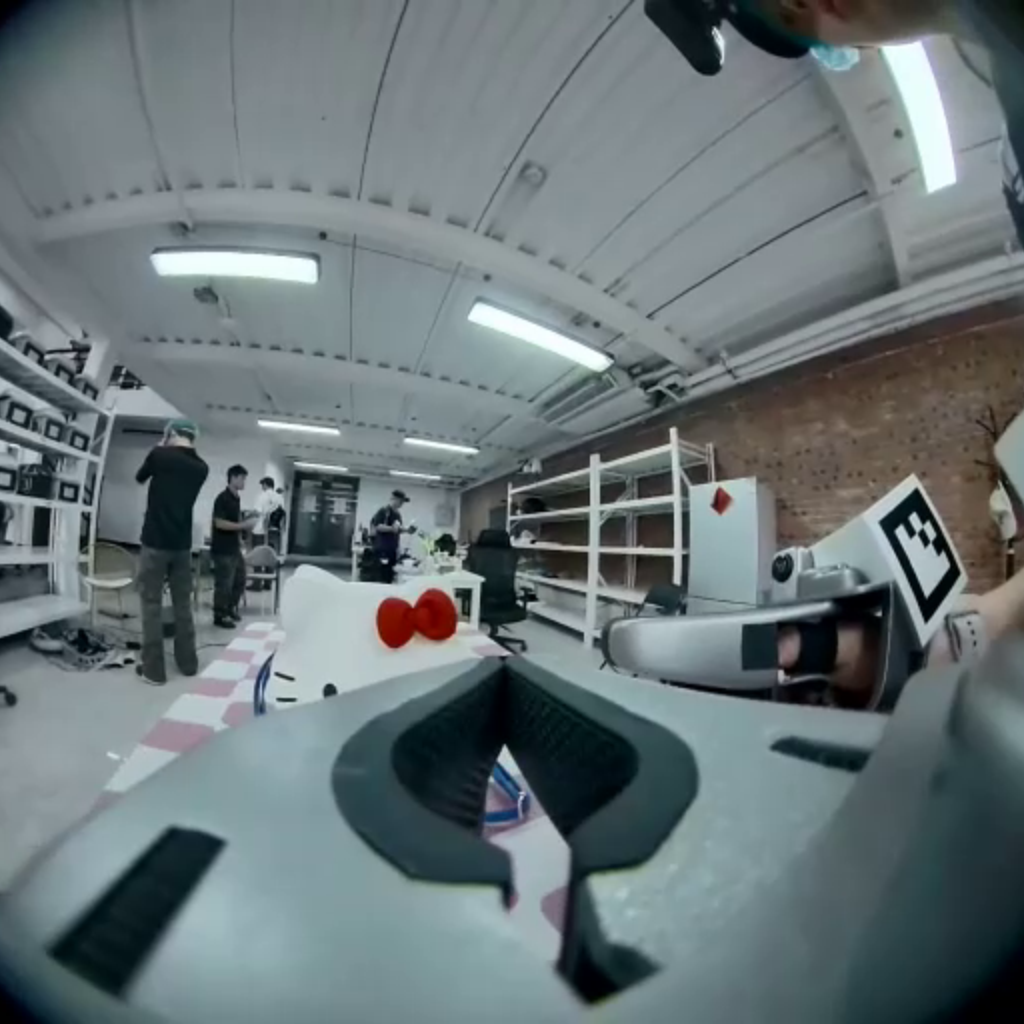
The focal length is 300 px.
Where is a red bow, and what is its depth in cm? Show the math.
Pixel: (435, 617)
Endpoints: (379, 627), (455, 610)
Span in the image = sqrt((455 - 379)^2 + (627 - 610)^2) = 78 px
Physical span ≈ 9.2 cm
Distance = focal length * physical span / span in the image = 300 * 9.2 / 78 = 35.4 cm
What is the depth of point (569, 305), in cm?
200.0
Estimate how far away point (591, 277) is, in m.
1.865
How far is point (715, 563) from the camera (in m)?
1.946
